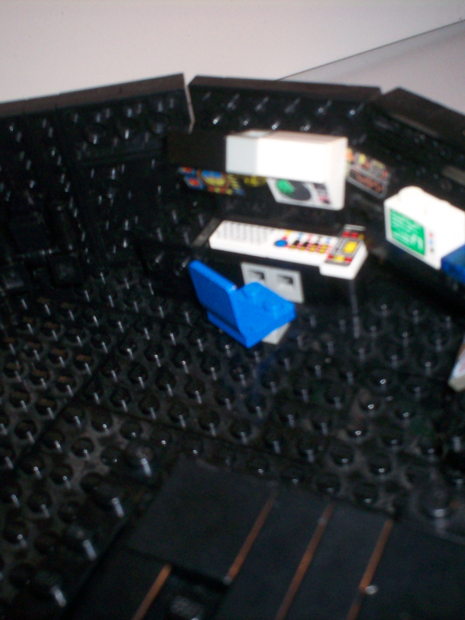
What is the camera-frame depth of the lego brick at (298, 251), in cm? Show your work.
Edge pixels: (211, 233), (365, 259)
True size across the view ≈ 3.9 cm
Size in pixels = √((365 - 211)² + (259 - 233)²) = 156 px
Focal length ≈ 860 px
Distance from the camera = focal length × true size / size in pixels = 860 × 3.9 / 156 = 21.5 cm
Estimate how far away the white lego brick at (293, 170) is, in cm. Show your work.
Edge pixels: (225, 161), (346, 174)
True size across the view ≈ 2.7 cm
Size in pixels = √((346 - 225)² + (174 - 161)²) = 122 px
Distance from the camera = focal length × true size / size in pixels = 860 × 2.7 / 122 = 19.0 cm
